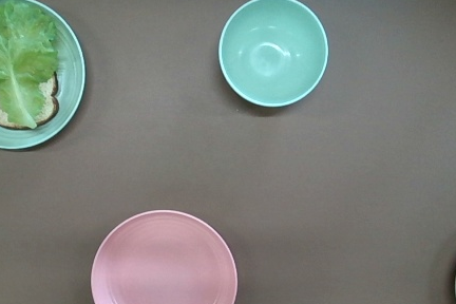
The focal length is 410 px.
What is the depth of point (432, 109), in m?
0.552
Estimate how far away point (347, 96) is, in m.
0.553
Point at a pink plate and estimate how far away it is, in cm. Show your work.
Position in the image: (164, 280)
Endpoints: (91, 281), (236, 281)
Size in pixels = 236 - 91 = 145 px
Real size: about 19.6 cm
Depth = focal length * real size / size in pixels = 410 * 19.6 / 145 = 55.4 cm
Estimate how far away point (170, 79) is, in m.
0.555
